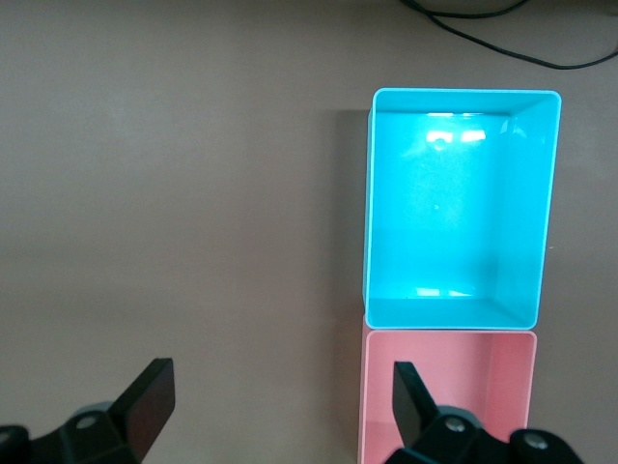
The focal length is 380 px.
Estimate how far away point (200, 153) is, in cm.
58.0
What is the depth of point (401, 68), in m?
0.562
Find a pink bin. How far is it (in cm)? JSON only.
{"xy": [475, 371], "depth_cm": 63.2}
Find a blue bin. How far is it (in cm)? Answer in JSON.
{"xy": [460, 159], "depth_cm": 58.2}
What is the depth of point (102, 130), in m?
0.574
